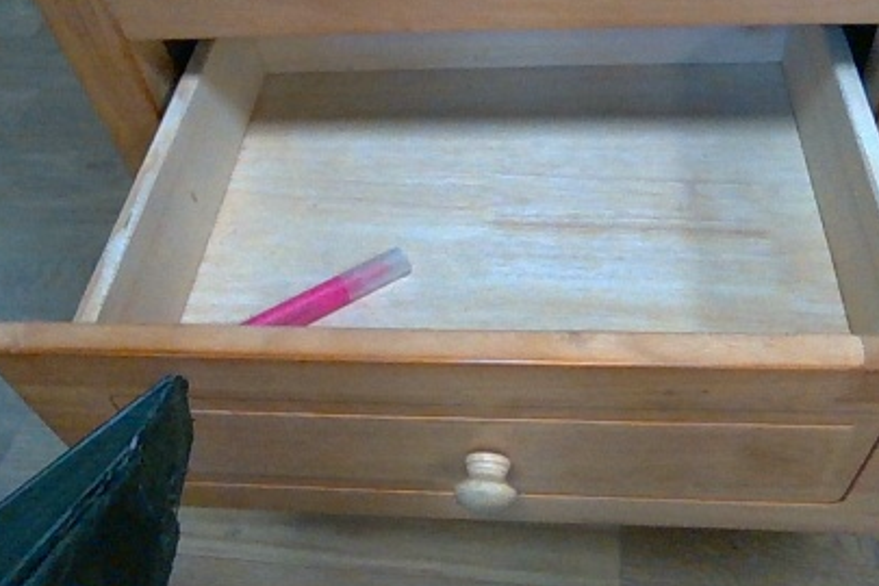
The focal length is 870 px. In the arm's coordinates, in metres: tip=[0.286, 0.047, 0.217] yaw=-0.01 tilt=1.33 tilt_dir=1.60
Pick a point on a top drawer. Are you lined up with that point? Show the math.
Top drawer: at (524, 372)
Spot straight below the gripper: below the image
Offset right in the image ≈ -0.006 m
Offset up in the image ≈ 0.113 m
Image right, in the arm's axes = (cos(yaw), sin(yaw)) = (cos(-0.01), sin(-0.01)) = (1.000, -0.010)
Image up, in the arm's axes = (-sin(yaw), cos(yaw)) = (0.010, 1.000)
Move = offset right × image right + offset up × image up = -0.006 × (1.000, -0.010) + 0.113 × (0.010, 1.000) = (-0.005, 0.113) m
Goal = tip + move = (0.286, 0.047) + (-0.005, 0.113) = (0.281, 0.160) m
Length of the move = √((-0.005)² + 0.113²) = 0.113 m
Lined up (within 0.02 m)? 0.113 ≥ 0.02, so no
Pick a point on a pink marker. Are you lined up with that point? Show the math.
Pink marker: at (330, 291)
Spot straight below the gripper: below the image
Offset right in the image ≈ -0.103 m
Offset up in the image ≈ 0.224 m
Image right, in the arm's axes = (cos(yaw), sin(yaw)) = (cos(-0.01), sin(-0.01)) = (1.000, -0.010)
Image up, in the arm's axes = (-sin(yaw), cos(yaw)) = (0.010, 1.000)
Move = offset right × image right + offset up × image up = -0.103 × (1.000, -0.010) + 0.224 × (0.010, 1.000) = (-0.101, 0.225) m
Goal = tip + move = (0.286, 0.047) + (-0.101, 0.225) = (0.185, 0.272) m
Length of the move = √((-0.101)² + 0.225²) = 0.247 m
Lined up (within 0.02 m)? 0.247 ≥ 0.02, so no
